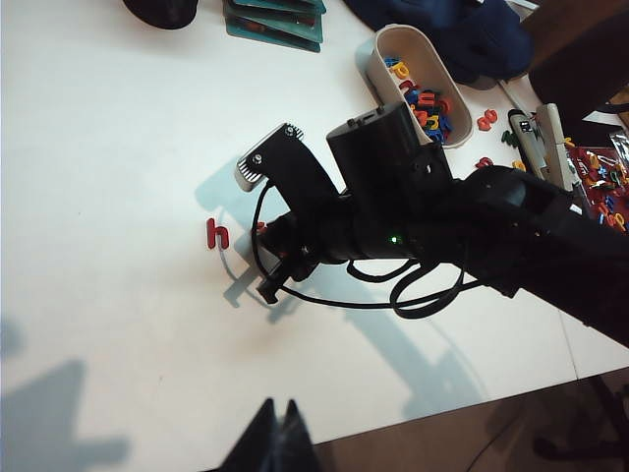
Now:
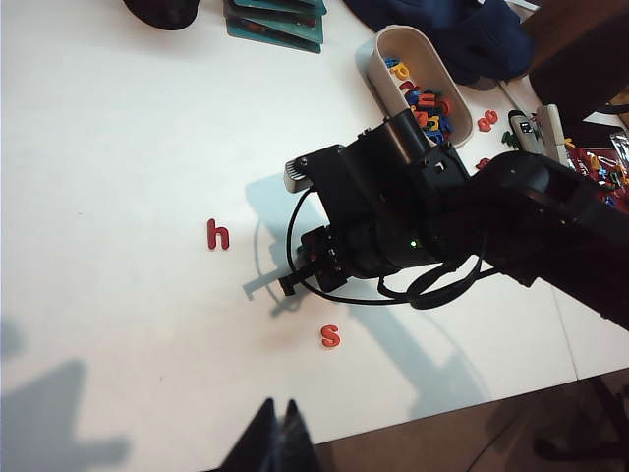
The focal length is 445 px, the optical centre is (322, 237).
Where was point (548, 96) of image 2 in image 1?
[548, 96]
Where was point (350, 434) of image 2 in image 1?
[349, 433]
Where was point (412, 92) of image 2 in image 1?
[411, 91]
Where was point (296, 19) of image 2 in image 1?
[296, 18]
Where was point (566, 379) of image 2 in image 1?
[566, 378]
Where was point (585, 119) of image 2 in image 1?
[585, 118]
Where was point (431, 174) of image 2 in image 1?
moved
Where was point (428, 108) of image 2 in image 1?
[427, 107]
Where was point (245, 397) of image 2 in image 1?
[244, 397]
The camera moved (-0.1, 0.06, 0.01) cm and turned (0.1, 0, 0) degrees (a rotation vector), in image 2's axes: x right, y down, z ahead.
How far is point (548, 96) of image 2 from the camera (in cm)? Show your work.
In image 1: (548, 96)
Lens distortion: small
With the camera's turn undone = (548, 96) rotated by (-0.1, 0, 0) degrees = (548, 97)
Disparity in y = 97 - 96 = 1 px, too small to triangulate
Estimated depth ~ 82.2 cm
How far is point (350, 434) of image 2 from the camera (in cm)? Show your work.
In image 1: (349, 433)
Lens distortion: small
With the camera's turn undone = (349, 433) rotated by (-0.1, 0, 0) degrees = (349, 434)
Disparity in x = 349 - 350 = -1 px, too small to triangulate
Estimated depth ~ 46.1 cm
